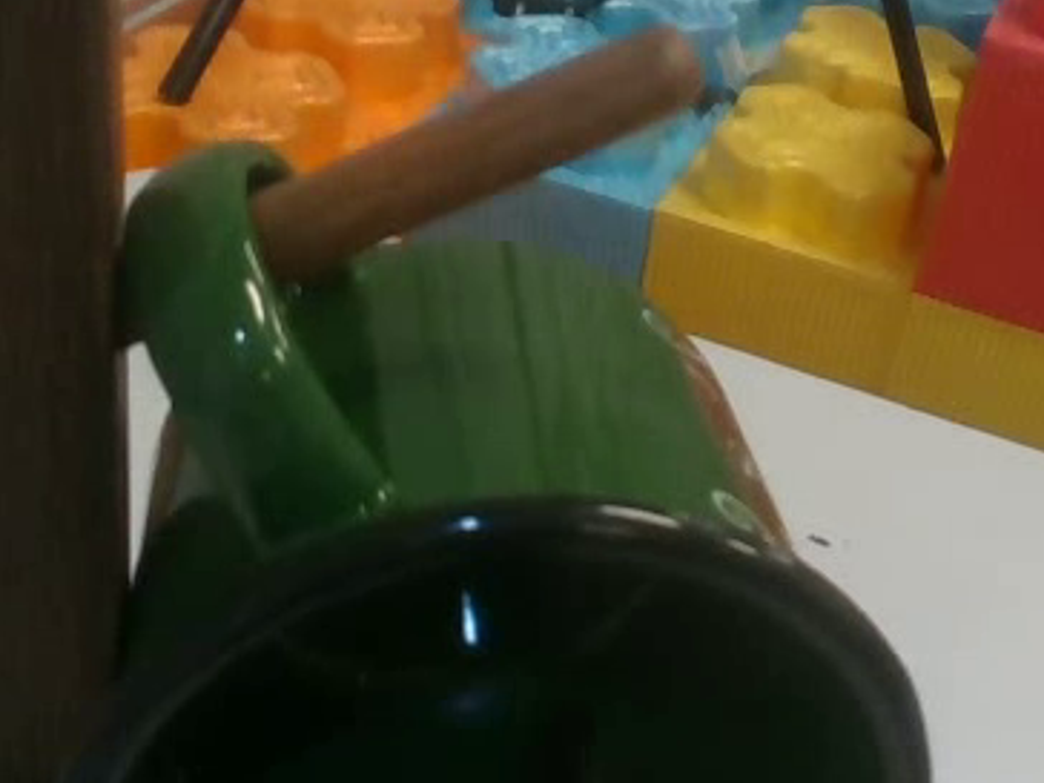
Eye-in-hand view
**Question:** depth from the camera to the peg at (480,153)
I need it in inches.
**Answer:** 6.8

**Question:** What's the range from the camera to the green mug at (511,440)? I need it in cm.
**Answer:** 18.3

